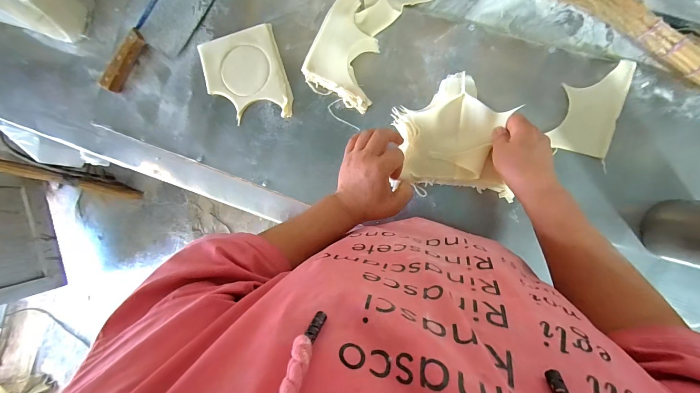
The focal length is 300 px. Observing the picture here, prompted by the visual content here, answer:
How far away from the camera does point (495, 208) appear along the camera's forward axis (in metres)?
0.453

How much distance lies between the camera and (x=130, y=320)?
0.823 ft

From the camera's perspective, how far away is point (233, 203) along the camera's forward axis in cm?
54.5

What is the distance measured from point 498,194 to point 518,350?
0.311 m

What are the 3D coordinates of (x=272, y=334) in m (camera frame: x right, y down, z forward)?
(-0.047, 0.084, 0.181)

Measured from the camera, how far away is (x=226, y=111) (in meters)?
0.513

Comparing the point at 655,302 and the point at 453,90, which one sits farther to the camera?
the point at 453,90

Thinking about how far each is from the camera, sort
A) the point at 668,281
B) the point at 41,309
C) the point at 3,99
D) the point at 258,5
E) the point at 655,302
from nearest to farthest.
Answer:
1. the point at 655,302
2. the point at 668,281
3. the point at 258,5
4. the point at 3,99
5. the point at 41,309

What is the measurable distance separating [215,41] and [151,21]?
5.07 inches

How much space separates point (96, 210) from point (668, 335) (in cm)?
181.8

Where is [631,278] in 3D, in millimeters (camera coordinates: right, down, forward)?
(272, 79, 288)

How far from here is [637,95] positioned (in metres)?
0.417

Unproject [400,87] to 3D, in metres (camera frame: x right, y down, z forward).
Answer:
(0.080, -0.174, 0.475)

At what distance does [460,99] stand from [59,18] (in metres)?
0.697

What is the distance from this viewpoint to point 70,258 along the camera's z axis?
135.5 cm

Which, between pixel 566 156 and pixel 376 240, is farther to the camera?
pixel 566 156

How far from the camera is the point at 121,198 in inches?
52.19

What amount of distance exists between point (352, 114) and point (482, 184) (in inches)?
8.95

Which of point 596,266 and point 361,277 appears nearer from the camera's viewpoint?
point 361,277

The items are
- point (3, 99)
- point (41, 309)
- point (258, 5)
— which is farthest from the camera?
point (41, 309)

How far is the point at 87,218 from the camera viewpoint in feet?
4.560

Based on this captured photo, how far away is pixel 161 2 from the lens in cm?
52.4

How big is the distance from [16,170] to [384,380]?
1602 mm
